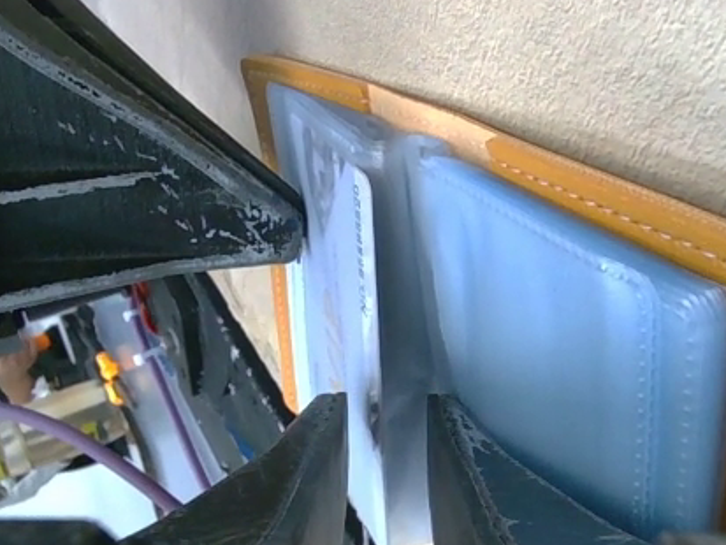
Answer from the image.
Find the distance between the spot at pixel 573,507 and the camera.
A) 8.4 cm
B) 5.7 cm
A)
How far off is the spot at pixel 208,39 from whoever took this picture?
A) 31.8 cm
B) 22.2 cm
B)
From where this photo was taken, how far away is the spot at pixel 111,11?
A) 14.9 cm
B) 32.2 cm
B)
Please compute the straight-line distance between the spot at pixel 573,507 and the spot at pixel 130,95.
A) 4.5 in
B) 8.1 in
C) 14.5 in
A)
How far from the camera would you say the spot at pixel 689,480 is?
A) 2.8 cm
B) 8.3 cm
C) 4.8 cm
B)
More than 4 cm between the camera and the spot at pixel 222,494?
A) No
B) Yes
B)
